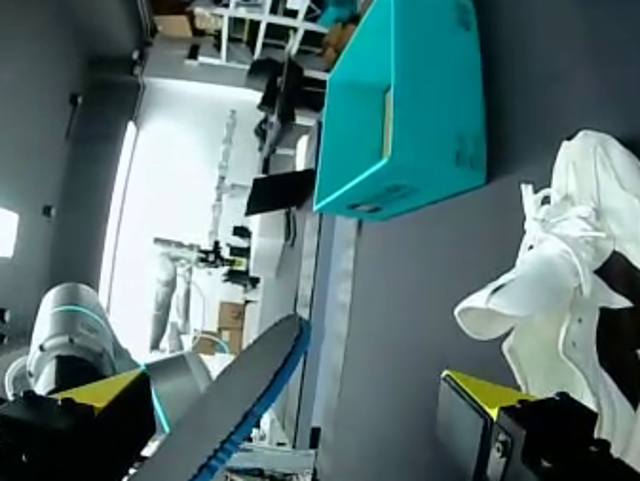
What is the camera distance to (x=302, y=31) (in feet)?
13.178

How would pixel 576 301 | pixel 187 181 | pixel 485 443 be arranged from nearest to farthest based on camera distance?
pixel 485 443 < pixel 576 301 < pixel 187 181

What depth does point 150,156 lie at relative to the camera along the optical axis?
438.4cm

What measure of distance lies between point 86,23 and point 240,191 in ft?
9.191

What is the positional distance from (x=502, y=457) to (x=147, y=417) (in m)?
0.098

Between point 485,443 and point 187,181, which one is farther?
point 187,181

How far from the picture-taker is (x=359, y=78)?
31.55 inches

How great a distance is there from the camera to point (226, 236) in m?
4.248

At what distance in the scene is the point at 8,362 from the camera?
107.09 inches

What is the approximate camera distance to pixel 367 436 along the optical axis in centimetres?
70.9

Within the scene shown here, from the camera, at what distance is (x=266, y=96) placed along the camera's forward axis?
12.280 ft

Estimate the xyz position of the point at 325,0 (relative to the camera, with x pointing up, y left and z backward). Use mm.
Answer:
(2423, -87, -3535)

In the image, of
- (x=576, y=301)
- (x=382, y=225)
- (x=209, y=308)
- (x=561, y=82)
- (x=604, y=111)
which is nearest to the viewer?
(x=576, y=301)

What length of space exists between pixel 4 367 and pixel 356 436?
3.527 metres

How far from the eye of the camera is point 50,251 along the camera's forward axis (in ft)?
13.407

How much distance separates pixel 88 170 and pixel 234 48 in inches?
94.13

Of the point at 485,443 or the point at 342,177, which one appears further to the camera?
the point at 342,177

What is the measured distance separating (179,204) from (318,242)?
351.6 cm

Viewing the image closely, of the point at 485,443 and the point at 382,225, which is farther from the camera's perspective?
the point at 382,225

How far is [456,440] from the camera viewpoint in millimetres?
99

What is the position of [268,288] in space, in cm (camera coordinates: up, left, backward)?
(-28.7, 30.8, -238.6)

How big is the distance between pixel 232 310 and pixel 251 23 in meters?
3.239

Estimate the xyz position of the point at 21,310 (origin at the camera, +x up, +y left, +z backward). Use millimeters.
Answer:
(-812, 3310, -3505)
